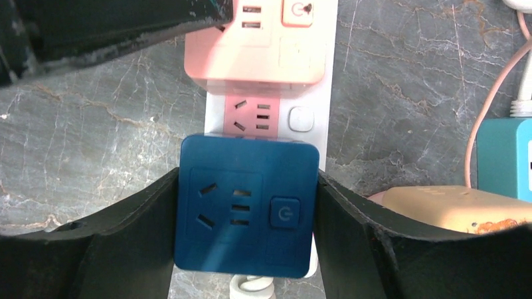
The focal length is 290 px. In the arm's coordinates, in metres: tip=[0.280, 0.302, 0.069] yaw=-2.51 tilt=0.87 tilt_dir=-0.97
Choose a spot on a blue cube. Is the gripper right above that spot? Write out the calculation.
Blue cube: pixel (246, 209)
Where the gripper would land: (245, 172)
Gap right in the image ≈ -0.001 m
Gap up in the image ≈ -0.012 m
Image right, in the arm's axes = (cos(yaw), sin(yaw)) = (cos(-2.51), sin(-2.51)) = (-0.807, -0.590)
Image up, in the arm's axes = (-sin(yaw), cos(yaw)) = (0.590, -0.807)
Move = gap right × image right + gap up × image up = -0.001 × (-0.807, -0.590) + (-0.012) × (0.590, -0.807) = (-0.006, 0.010) m
Target = tip + move = (0.280, 0.302) + (-0.006, 0.010) = (0.274, 0.312) m
Distance to move = √((-0.006)² + 0.010²) = 0.012 m
Lined up (within 0.02 m)? 0.012 < 0.02, so yes
